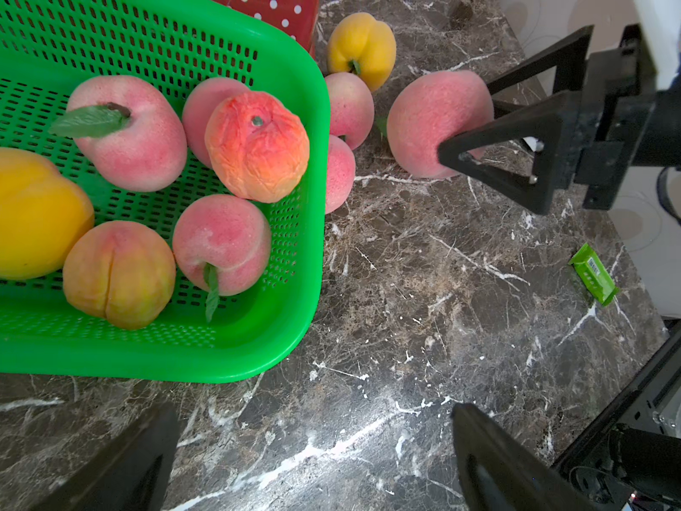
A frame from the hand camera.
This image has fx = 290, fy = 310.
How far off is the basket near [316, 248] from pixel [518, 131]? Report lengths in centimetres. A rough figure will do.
14 cm.
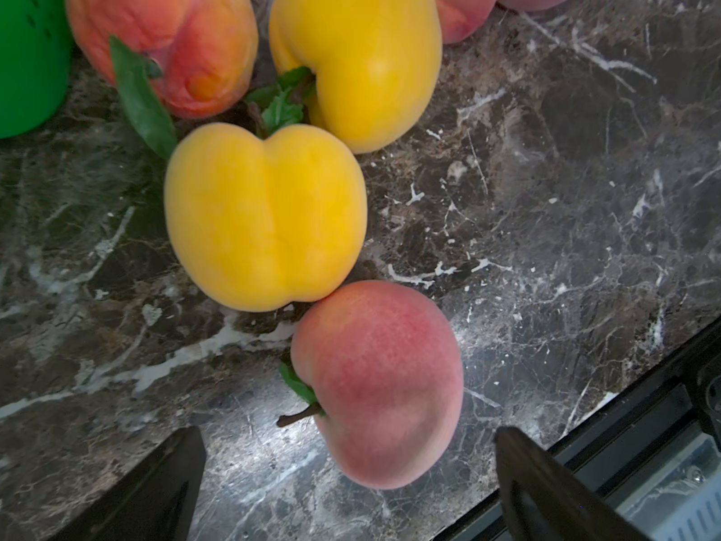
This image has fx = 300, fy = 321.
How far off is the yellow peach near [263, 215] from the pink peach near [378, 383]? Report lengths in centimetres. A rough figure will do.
7 cm.
